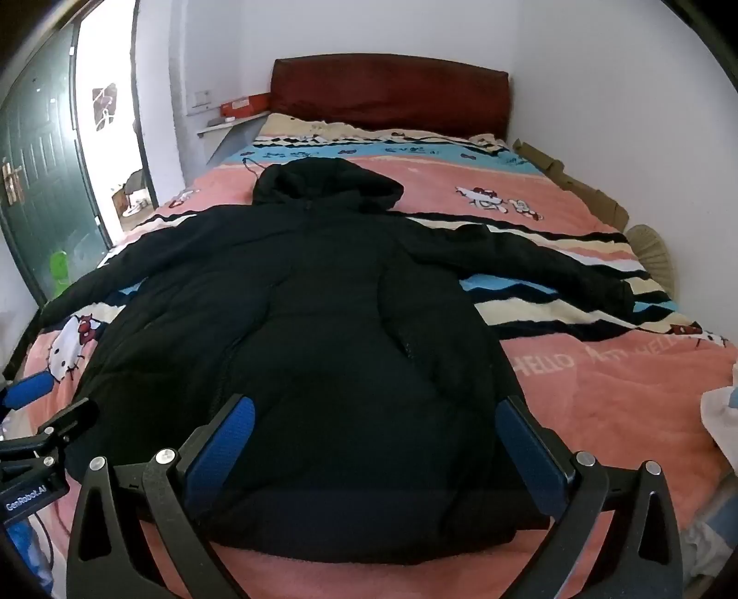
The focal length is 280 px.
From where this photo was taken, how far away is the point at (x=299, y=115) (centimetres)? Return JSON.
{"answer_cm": 138.4}

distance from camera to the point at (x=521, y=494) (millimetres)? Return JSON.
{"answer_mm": 151}

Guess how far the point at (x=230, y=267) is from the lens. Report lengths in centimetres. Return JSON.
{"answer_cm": 39.3}

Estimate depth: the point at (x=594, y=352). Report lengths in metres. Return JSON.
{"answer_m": 0.303}

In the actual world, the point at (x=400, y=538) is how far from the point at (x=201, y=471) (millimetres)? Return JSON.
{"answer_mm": 136}

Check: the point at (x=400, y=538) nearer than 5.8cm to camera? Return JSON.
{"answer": false}

